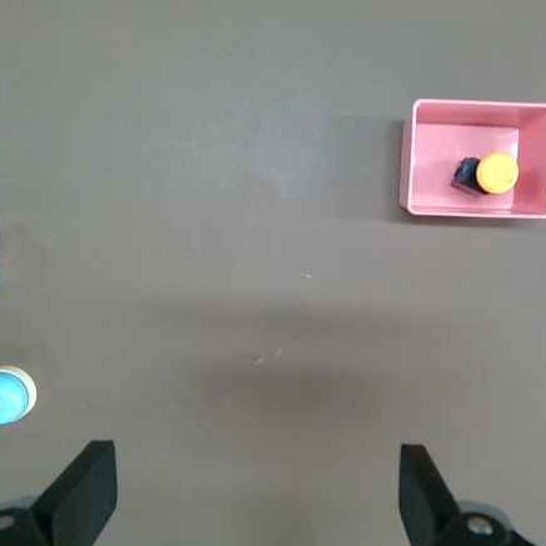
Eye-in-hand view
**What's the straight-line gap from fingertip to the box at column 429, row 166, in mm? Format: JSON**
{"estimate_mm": 443}

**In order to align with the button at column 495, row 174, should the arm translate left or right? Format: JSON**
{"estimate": "right"}

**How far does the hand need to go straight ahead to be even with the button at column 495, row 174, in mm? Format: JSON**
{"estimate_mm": 305}

